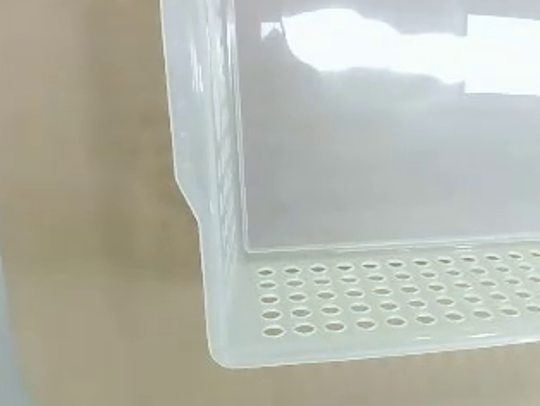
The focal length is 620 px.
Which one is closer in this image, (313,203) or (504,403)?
(313,203)

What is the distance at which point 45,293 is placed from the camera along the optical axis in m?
0.286

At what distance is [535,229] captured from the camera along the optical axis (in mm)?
296

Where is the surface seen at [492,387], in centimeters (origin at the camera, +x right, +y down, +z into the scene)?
(12.6, 10.1, 32.3)

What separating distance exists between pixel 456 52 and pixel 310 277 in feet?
0.395

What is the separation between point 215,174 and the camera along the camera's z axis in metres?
0.206

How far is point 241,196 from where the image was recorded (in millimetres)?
278

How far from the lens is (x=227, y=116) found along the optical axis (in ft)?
0.852

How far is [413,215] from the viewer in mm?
289

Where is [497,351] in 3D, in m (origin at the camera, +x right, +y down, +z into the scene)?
(0.125, 0.078, 0.316)

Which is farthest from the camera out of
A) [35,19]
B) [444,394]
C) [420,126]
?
[444,394]

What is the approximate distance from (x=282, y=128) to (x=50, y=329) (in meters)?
0.150

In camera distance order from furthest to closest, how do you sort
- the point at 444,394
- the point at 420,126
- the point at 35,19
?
the point at 444,394, the point at 420,126, the point at 35,19

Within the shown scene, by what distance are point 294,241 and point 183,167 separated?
0.103 metres

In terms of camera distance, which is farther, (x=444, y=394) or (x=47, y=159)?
(x=444, y=394)

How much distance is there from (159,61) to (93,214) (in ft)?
0.248

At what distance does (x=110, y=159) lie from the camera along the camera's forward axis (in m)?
0.270

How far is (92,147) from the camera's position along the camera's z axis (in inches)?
10.53

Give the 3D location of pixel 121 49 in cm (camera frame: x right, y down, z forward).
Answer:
(-6.3, -6.7, 25.6)

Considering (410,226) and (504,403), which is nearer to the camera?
(410,226)

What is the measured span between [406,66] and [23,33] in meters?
0.168

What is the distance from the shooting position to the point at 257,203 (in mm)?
282

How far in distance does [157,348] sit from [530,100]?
0.715 ft
